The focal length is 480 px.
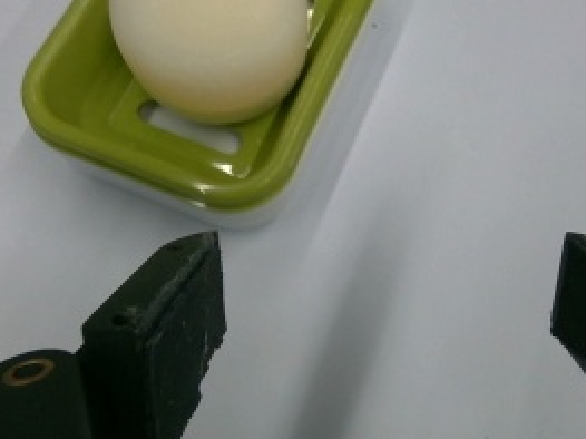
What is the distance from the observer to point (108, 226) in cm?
18.6

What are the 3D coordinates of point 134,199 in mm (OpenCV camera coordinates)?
(-58, -7, 189)

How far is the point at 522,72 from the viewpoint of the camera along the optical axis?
199mm

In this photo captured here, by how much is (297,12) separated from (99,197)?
0.10m

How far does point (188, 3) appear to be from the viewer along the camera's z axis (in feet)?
0.52

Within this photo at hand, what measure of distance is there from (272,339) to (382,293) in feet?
0.14

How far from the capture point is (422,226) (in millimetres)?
181

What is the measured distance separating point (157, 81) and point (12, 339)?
0.10 metres

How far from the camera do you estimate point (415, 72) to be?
0.20 metres

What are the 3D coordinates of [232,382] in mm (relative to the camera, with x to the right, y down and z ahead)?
(-20, 56, 168)

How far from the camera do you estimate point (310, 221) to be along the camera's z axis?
0.601ft

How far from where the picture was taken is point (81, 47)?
0.588ft

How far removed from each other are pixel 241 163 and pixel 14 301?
9.3 centimetres

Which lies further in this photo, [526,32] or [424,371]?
[526,32]

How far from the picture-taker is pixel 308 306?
17.4cm

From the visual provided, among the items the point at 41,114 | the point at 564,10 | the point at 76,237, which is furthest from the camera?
the point at 564,10

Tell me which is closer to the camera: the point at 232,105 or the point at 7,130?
the point at 232,105

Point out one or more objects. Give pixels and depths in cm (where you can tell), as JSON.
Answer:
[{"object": "shallow green plastic dish", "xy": [99, 121]}, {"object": "cream ball", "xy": [208, 34], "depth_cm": 15.9}]
